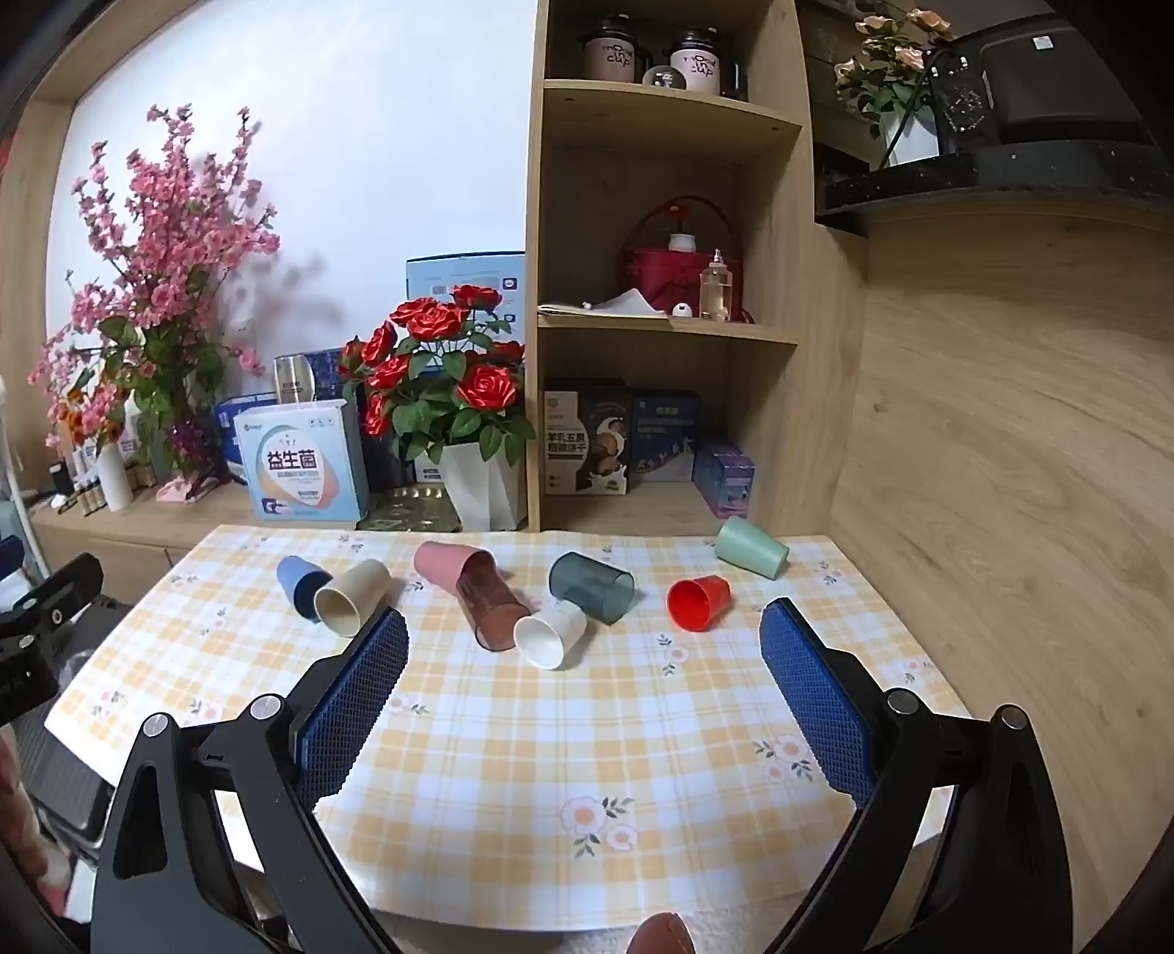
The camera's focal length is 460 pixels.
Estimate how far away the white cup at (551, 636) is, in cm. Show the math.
Real span ≈ 8.6 cm
Opposite edges: (519, 652), (586, 621)
Apparent span = √((586 − 519)² + (652 − 621)²) = 74 px
Depth = focal length × real span / apparent span = 460 × 8.6 / 74 = 53.5 cm
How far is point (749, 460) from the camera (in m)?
0.870
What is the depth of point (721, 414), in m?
1.032
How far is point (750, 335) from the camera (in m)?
0.644
